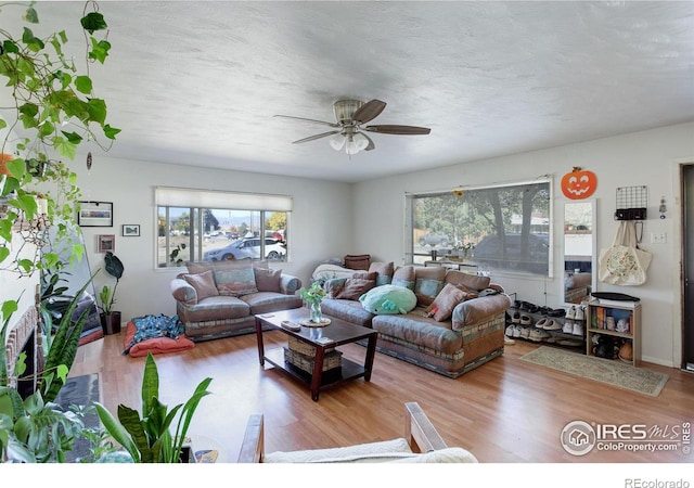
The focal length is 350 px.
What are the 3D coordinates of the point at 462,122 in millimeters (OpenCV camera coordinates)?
(1084, -1145, 3242)

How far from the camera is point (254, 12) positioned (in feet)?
5.41

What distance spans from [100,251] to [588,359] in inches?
238

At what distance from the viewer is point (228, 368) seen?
342 cm

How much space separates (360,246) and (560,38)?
17.9 feet

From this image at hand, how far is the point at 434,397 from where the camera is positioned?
280 centimetres

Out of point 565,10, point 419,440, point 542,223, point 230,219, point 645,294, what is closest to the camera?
point 419,440

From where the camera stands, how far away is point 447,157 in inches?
190

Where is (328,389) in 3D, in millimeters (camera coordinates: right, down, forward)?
(-161, 1239, 2934)

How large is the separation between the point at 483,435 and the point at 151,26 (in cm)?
308

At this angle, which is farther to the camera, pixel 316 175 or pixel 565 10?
pixel 316 175

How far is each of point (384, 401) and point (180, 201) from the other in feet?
14.0

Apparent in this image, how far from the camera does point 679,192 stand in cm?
335

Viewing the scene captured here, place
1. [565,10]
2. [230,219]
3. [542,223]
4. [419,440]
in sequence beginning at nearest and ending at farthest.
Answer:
[419,440] → [565,10] → [542,223] → [230,219]

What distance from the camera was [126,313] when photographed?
15.9 feet

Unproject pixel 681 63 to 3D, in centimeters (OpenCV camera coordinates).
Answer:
(207, -111, 213)

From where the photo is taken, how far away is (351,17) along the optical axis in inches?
66.8

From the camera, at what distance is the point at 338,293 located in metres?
4.78

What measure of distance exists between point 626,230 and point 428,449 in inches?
146

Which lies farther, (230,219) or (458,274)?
(230,219)

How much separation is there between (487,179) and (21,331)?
16.5 ft

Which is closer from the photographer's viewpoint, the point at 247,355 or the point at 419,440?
the point at 419,440

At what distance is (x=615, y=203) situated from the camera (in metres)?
3.77
